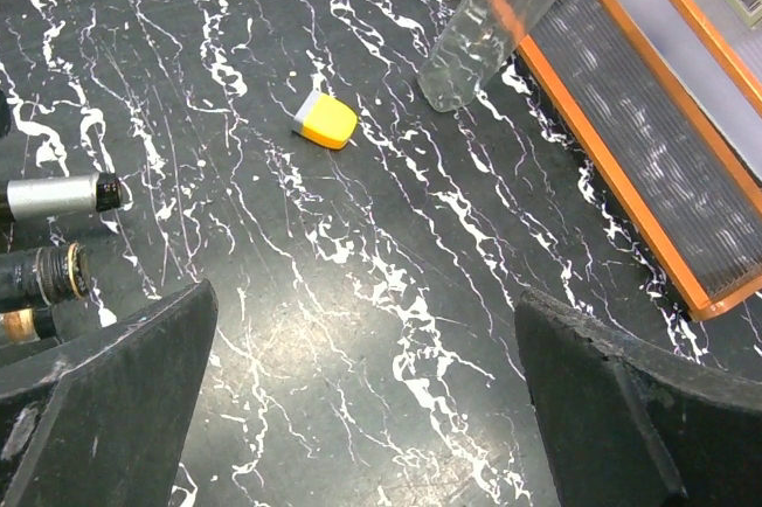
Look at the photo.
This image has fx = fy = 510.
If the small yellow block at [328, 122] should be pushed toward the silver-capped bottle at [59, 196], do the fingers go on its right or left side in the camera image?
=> Right.
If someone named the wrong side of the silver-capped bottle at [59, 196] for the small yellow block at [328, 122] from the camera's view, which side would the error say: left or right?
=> Left.
